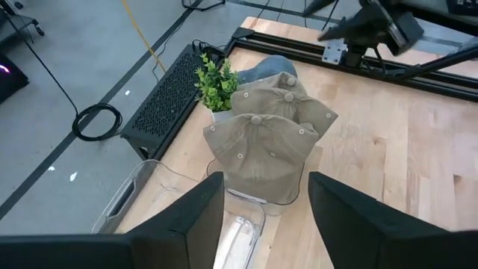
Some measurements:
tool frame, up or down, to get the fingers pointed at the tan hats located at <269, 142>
down
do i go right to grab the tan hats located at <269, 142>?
yes
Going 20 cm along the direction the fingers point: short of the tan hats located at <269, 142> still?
yes
